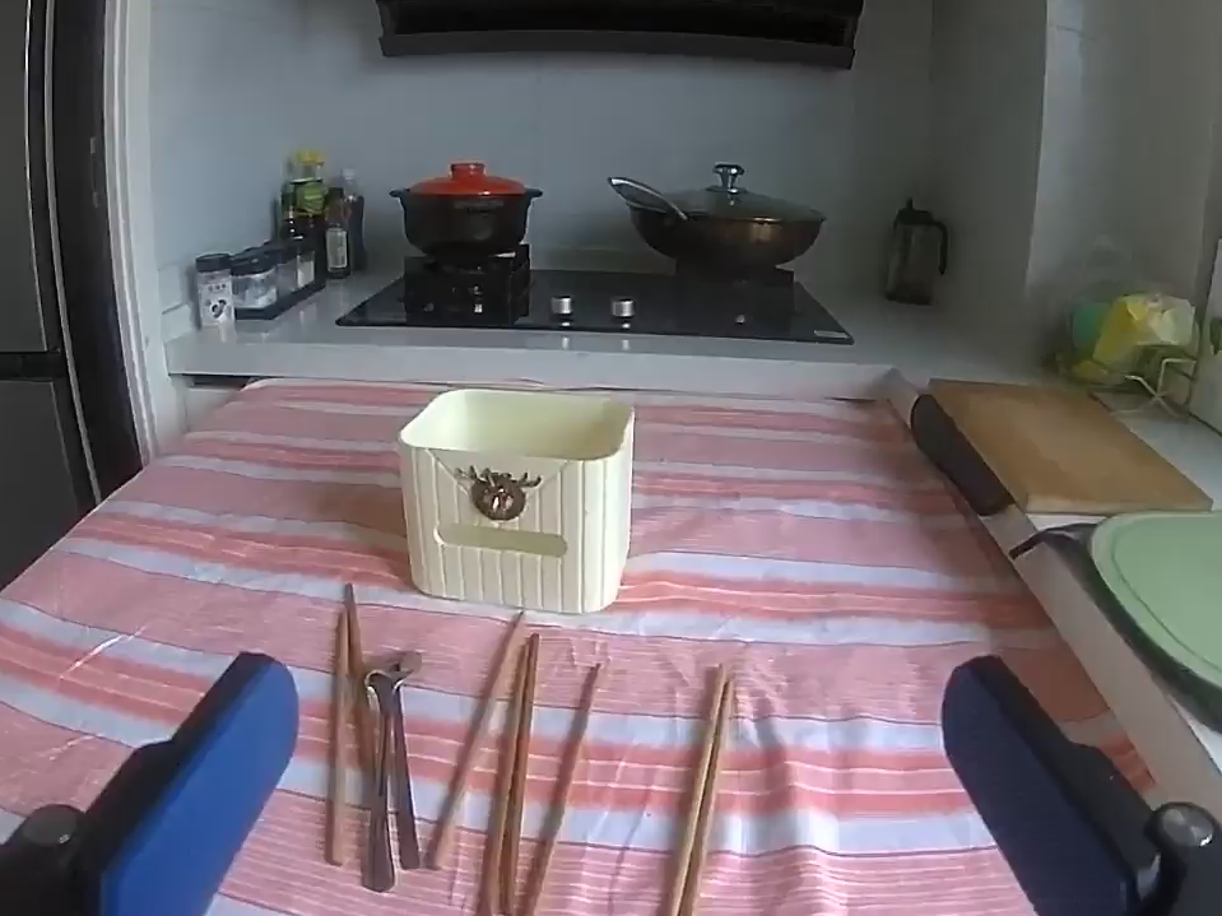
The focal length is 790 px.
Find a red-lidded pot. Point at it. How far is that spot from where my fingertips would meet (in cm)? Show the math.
Where the fingertips would meet: at (623, 641), depth ~ 12.9 cm
Red-lidded pot: at (464, 214), depth ~ 117.4 cm
Forward = object depth - fingertip depth = 117.4 - 12.9 = 104.5 cm
Right of the fingertips ~ -23.8 cm
Down from the fingertips ~ -36.5 cm
Distance = sqrt(forward**2 + right**2 + down**2) = sqrt(104.5**2 + (-23.8)**2 + (-36.5)**2) = 113.2 cm
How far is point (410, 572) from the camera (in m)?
0.582
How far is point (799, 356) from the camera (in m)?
1.018
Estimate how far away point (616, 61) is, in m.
1.387
